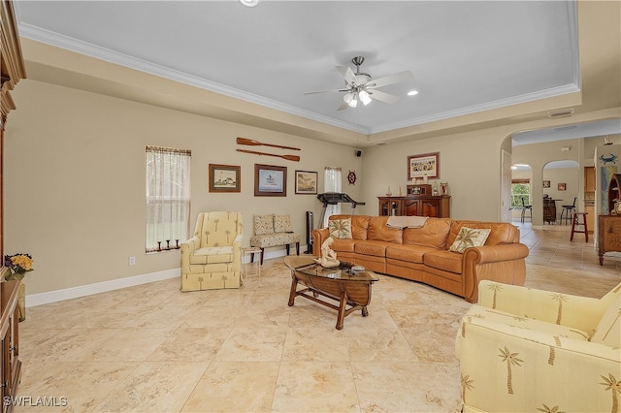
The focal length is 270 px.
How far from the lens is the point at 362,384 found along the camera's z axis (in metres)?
1.81

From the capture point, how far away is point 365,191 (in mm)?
7578

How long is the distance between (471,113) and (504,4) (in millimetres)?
3057

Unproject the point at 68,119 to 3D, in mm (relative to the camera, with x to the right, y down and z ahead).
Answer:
(-2992, -1073, 3389)

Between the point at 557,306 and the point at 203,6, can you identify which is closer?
the point at 557,306

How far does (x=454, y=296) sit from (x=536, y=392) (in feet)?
8.12

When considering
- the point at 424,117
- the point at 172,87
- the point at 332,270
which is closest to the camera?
the point at 332,270

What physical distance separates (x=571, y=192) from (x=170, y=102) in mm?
14961

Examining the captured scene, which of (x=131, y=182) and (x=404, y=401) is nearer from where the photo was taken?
(x=404, y=401)

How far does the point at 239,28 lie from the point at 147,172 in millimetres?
2485

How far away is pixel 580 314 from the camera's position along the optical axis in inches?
63.9

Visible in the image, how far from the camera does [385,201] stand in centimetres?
648

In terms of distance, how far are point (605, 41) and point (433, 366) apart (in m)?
3.22

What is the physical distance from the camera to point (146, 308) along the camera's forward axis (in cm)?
307

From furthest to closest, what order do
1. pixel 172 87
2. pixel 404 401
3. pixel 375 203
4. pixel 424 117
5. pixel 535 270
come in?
pixel 375 203 > pixel 424 117 > pixel 535 270 > pixel 172 87 > pixel 404 401

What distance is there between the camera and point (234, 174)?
505 cm

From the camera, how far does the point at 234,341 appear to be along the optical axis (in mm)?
2354

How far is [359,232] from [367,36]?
10.3ft

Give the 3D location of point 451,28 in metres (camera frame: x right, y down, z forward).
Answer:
(1.41, -1.77, 2.73)

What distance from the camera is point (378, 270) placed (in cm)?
435

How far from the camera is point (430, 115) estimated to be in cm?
562

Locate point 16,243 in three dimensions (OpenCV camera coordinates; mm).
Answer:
(-3353, 425, 3121)

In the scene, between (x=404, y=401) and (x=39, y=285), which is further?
(x=39, y=285)
